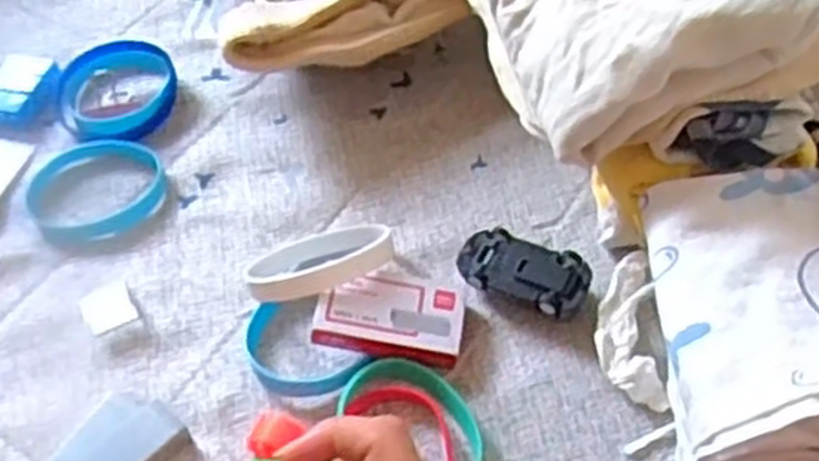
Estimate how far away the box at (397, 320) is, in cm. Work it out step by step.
Opposite edges: (316, 302), (464, 331)
Real size ≈ 7.0 cm
Size in the image = √((464 - 316)² + (331 - 302)²) = 151 px
Focal length ≈ 970 px
Depth = focal length × real size / size in the image = 970 × 7.0 / 151 = 45.0 cm
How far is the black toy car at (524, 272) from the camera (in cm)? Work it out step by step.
Opposite edges: (459, 251), (588, 294)
Real size ≈ 6.6 cm
Size in the image = √((588 - 459)² + (294 - 251)²) = 136 px
Depth = focal length × real size / size in the image = 970 × 6.6 / 136 = 47.1 cm
